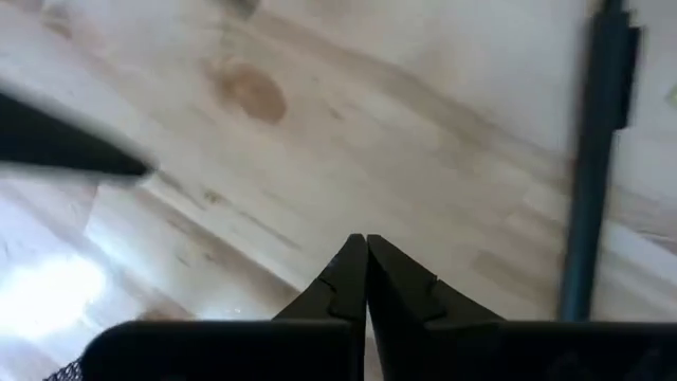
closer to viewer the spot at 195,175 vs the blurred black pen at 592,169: the blurred black pen at 592,169
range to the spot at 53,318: 19.7 centimeters
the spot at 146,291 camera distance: 17.4 centimeters
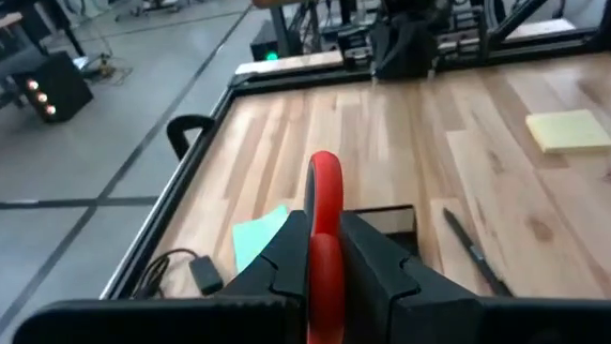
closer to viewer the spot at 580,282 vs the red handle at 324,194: the red handle at 324,194
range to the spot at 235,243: 44.9 centimeters
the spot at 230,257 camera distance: 44.0 centimeters
